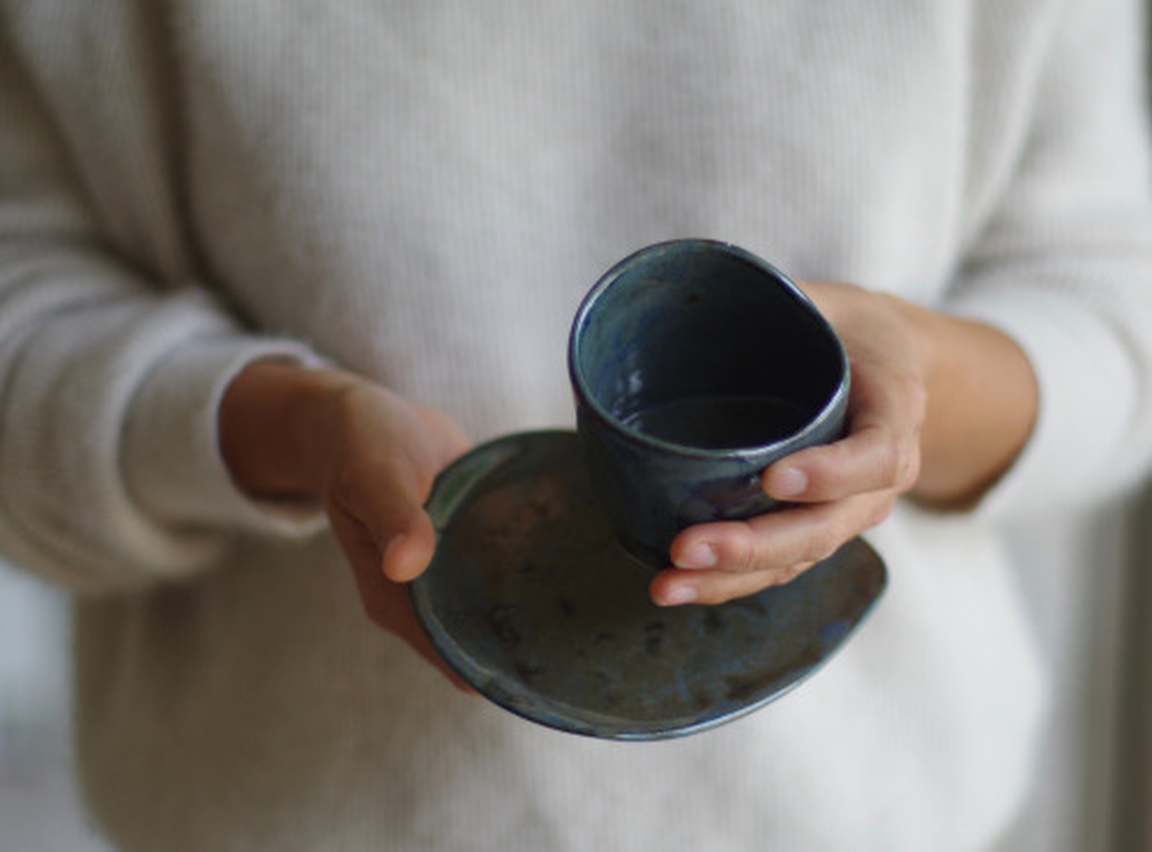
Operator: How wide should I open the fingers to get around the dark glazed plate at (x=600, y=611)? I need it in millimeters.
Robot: Roughly 122 millimeters.
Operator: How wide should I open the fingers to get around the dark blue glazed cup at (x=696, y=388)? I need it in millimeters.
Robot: Roughly 87 millimeters.
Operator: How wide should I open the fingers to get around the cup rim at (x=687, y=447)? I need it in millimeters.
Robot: Roughly 81 millimeters.
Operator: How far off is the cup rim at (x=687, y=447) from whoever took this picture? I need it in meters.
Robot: Roughly 0.485 meters.
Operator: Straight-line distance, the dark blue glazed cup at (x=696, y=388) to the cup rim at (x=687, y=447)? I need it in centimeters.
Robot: Roughly 7.8 centimeters.
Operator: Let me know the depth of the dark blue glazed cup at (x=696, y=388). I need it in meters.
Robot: Roughly 0.561 meters.
